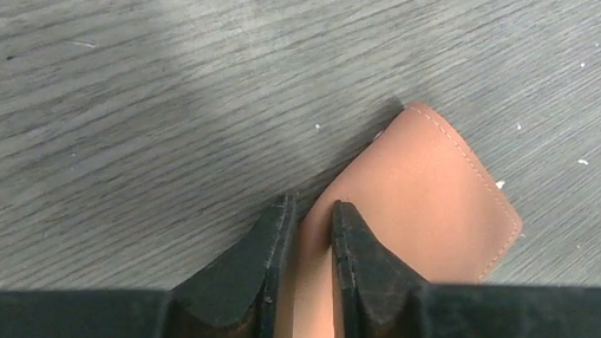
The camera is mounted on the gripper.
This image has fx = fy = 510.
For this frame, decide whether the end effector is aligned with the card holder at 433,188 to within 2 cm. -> nope
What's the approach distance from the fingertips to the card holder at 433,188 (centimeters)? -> Close to 1.2 cm.
